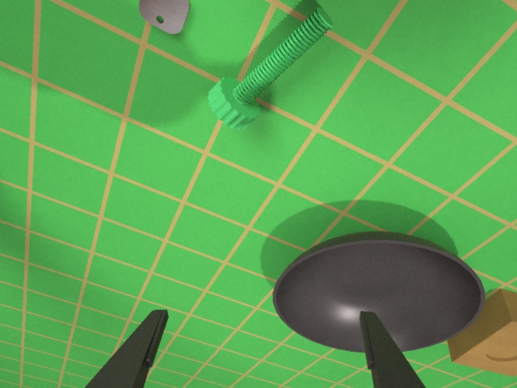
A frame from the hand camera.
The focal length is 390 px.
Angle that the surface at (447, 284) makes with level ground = 36 degrees
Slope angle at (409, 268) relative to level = 0 degrees
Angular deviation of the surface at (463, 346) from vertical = 0 degrees
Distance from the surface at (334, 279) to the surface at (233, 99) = 200 millimeters
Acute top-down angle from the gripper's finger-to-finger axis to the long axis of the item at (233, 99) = 46 degrees
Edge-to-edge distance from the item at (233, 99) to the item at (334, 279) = 99 millimeters
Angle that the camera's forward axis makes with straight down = 44 degrees
